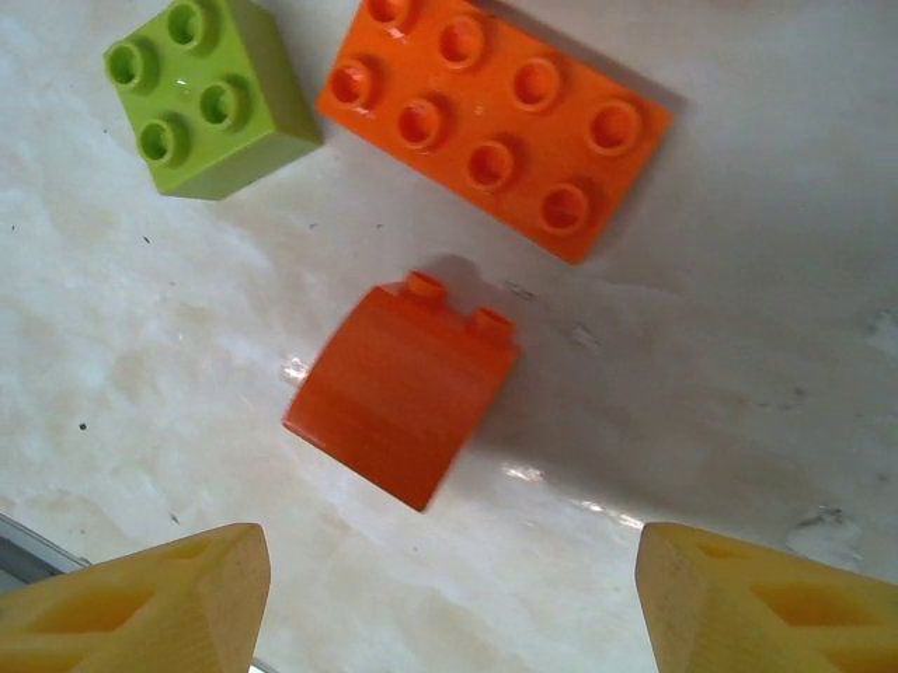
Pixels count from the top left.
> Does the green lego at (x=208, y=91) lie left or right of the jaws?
left
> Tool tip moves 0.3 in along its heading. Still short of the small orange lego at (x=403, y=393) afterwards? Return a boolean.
True
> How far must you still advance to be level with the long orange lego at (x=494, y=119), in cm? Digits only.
4.2
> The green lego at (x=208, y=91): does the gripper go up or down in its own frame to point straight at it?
up
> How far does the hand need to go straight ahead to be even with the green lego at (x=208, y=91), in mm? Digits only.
47
